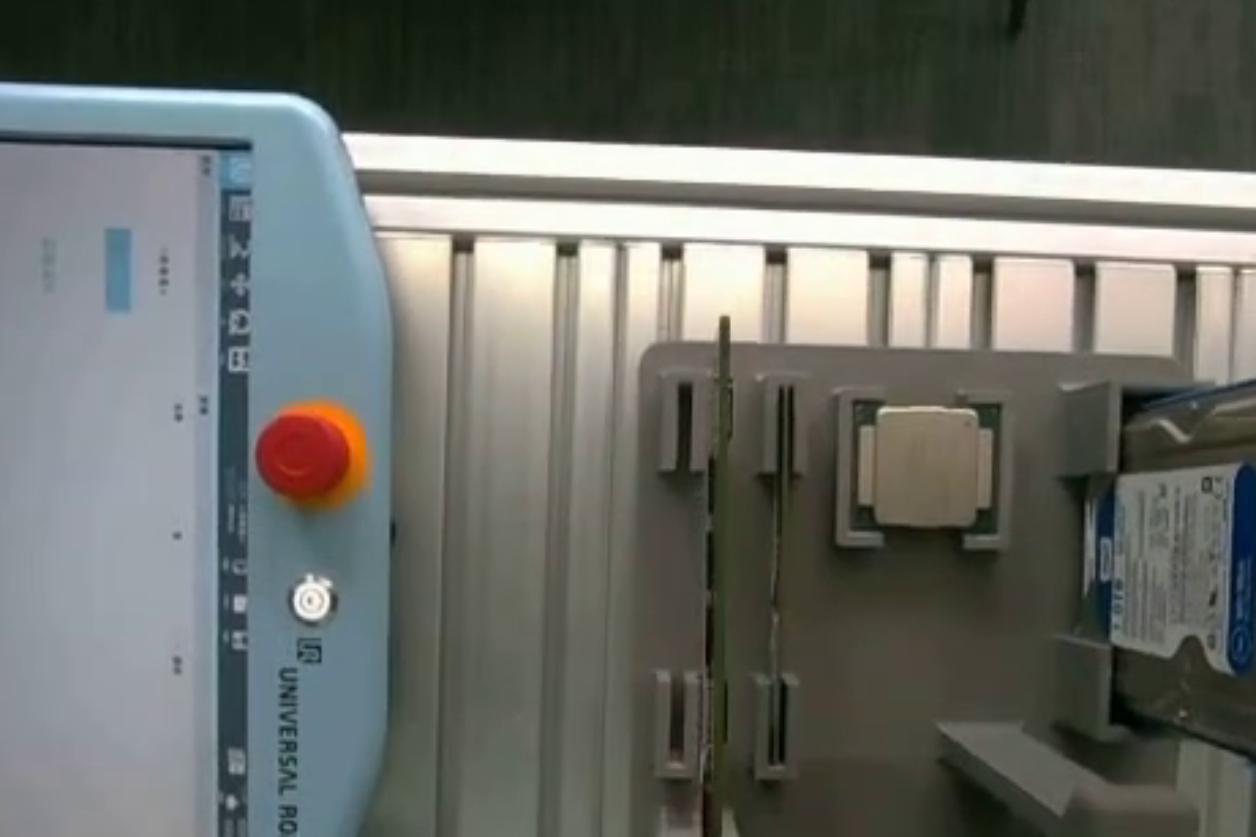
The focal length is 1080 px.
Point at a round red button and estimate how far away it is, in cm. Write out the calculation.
Pixel: (303, 453)
Edges: (257, 455), (352, 455)
Span in the image = 352 − 257 = 95 px
Actual span ≈ 3.0 cm
Distance from the camera = focal length × actual span ÷ span in the image = 1080 × 3.0 ÷ 95 = 34.1 cm
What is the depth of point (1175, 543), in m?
0.334
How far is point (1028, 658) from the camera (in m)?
0.409
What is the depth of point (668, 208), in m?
0.410
